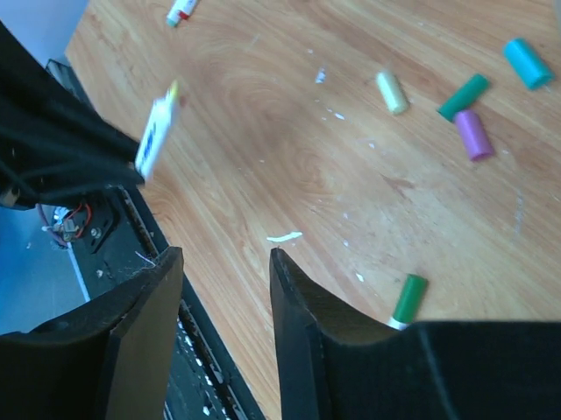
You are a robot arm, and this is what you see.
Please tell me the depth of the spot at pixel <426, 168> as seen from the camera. 262 mm.
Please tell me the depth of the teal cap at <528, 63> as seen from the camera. 229 mm.
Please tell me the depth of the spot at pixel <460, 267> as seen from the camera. 243 mm.
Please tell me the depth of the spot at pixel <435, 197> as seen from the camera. 256 mm.
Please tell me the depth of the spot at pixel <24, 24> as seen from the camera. 579 mm.
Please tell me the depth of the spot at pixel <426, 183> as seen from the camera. 261 mm.
